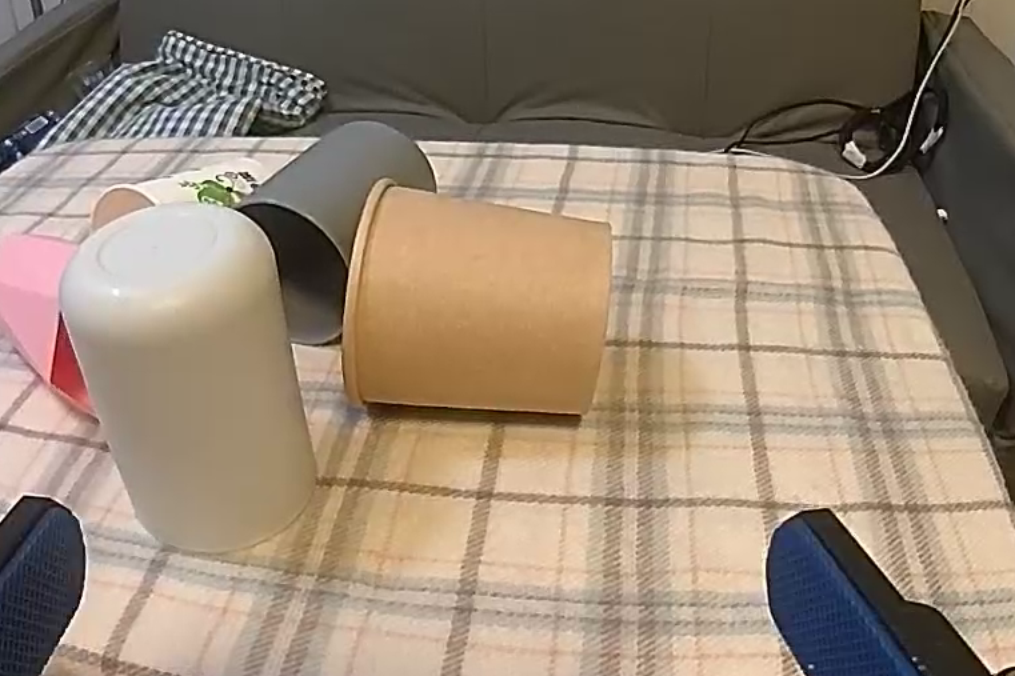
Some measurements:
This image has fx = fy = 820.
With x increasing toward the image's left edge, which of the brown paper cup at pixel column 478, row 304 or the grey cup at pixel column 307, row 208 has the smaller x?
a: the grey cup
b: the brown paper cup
b
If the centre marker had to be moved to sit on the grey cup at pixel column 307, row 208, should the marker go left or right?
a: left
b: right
a
